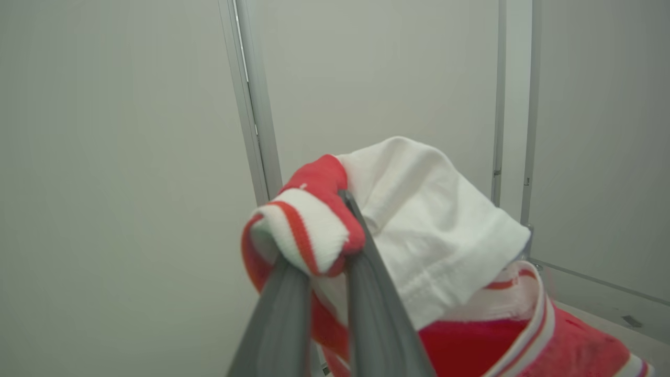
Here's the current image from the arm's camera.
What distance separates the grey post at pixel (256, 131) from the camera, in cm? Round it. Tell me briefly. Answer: Looks like 54 centimeters.
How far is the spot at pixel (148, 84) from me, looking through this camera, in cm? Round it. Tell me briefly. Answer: About 43 centimeters from the camera.
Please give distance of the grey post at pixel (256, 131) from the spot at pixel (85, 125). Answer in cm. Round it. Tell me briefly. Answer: About 28 centimeters.
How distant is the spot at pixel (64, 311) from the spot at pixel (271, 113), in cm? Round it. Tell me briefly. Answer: Straight line: 52 centimeters.
